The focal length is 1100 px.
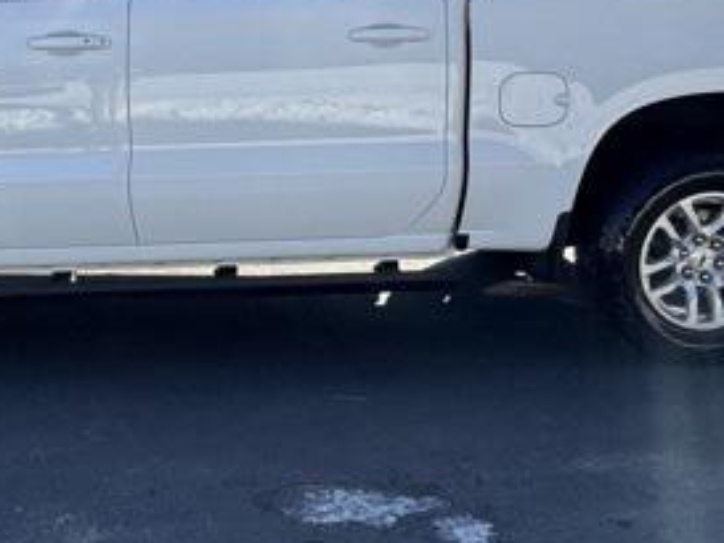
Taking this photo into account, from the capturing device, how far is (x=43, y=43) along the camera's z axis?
393cm

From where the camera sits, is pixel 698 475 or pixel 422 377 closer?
pixel 698 475

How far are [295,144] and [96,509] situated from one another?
160 cm

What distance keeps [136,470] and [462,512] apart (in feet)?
3.46

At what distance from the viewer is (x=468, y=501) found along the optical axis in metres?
3.59

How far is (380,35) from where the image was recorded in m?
4.22

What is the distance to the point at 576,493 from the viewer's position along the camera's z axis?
3.71 metres

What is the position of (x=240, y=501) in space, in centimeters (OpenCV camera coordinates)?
(-39, 71, 348)

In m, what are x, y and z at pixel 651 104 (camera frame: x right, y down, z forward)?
(1.14, -0.68, 4.58)

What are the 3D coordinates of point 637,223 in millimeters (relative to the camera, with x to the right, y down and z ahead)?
(1093, -204, 4655)

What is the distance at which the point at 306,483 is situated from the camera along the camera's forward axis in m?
3.64

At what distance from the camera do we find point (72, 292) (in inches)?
164

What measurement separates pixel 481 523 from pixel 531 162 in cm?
161

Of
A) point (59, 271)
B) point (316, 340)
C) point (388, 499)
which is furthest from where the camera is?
point (316, 340)

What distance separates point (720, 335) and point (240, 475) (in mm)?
2239

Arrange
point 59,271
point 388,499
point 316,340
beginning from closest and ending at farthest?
point 388,499
point 59,271
point 316,340

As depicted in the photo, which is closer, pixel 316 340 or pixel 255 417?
pixel 255 417

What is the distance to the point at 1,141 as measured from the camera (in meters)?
3.99

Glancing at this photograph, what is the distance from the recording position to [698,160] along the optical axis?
469cm

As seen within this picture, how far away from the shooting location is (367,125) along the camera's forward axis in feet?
14.1

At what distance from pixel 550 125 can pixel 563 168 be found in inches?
7.4

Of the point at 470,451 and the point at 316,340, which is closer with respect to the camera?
the point at 470,451

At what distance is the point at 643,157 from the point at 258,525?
2.41m
